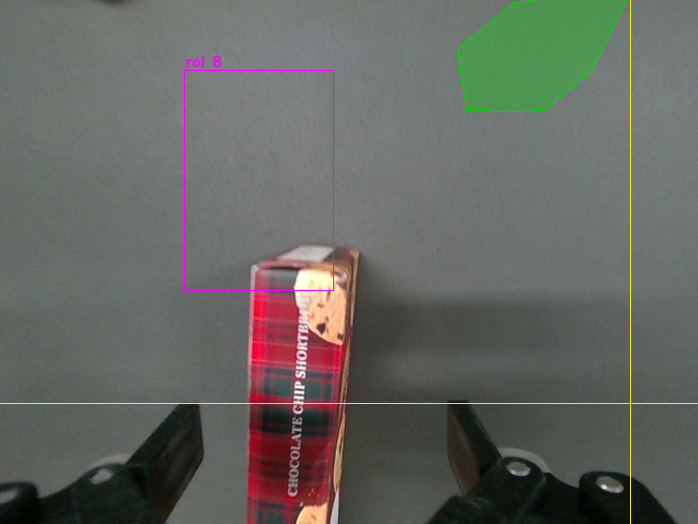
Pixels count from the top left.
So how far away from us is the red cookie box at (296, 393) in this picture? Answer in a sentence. The red cookie box at (296, 393) is at a depth of 12.9 centimeters.
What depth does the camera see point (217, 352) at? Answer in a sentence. The z-distance from the camera to point (217, 352) is 25.6 centimeters.
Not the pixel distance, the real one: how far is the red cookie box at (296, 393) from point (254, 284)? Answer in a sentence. The 3D distance between the red cookie box at (296, 393) and point (254, 284) comes to 3.6 centimeters.
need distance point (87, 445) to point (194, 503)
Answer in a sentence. The distance of point (87, 445) from point (194, 503) is about 7.7 centimeters.
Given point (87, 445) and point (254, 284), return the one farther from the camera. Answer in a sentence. Between point (254, 284) and point (87, 445), the one that lies farther from the camera is point (87, 445).
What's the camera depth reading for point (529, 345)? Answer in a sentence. Measured from the camera, point (529, 345) is 25.4 centimeters away.
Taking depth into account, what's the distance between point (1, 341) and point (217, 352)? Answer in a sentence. The actual distance between point (1, 341) and point (217, 352) is close to 13.3 centimeters.
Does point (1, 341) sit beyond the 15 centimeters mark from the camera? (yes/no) yes
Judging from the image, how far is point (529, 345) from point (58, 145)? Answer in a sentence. The vector from point (529, 345) to point (58, 145) has a length of 29.9 centimeters.
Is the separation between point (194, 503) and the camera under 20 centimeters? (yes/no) no
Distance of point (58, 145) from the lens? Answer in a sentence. In camera coordinates, point (58, 145) has a depth of 24.1 centimeters.
